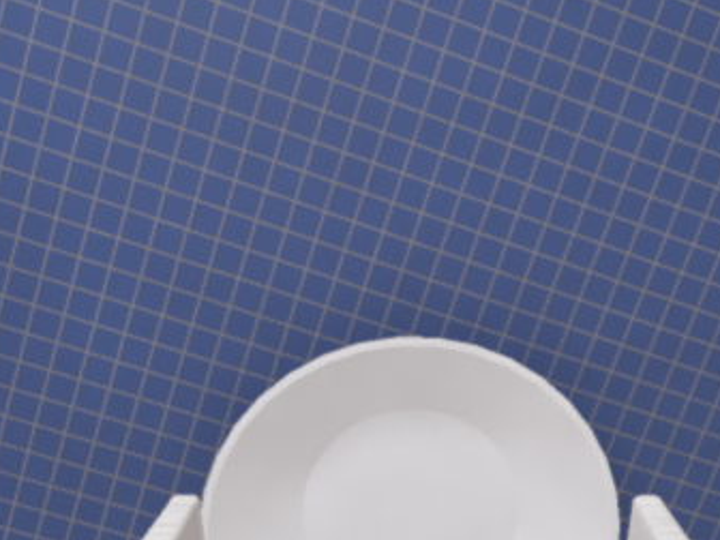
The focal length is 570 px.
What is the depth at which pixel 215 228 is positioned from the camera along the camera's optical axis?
8.98 inches

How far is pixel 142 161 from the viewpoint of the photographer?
227 mm

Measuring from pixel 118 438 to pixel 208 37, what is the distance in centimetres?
16.1

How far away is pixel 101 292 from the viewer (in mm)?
235

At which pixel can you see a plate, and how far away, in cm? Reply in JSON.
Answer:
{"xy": [410, 523], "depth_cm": 23.3}

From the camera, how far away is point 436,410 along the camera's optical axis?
0.741 feet

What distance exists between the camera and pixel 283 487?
9.09 inches

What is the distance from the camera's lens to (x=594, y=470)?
0.674ft

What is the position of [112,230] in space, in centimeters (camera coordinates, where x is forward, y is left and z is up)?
(23.1, 9.3, 1.5)

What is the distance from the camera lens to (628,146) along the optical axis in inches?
8.32

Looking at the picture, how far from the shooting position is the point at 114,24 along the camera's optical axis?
221mm

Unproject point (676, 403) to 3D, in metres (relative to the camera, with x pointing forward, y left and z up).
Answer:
(0.222, -0.132, -0.056)
